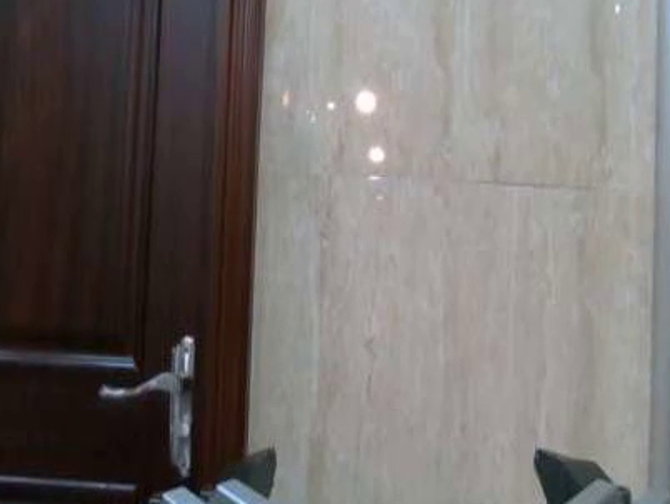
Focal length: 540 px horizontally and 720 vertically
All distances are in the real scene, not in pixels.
(1) What distance separates the spot at (604, 389) from the spot at (147, 202)?
Solution: 653 mm
(2) What is the distance between the spot at (324, 42) and the spot at (155, 274), measured point to point?
Solution: 346 mm
(3) Which of the two, the spot at (155, 274) or the spot at (604, 389), is further from the camera?
Solution: The spot at (155, 274)
(4) Length of the straight line joining the spot at (574, 357) and the spot at (512, 479)?
Solution: 136 mm
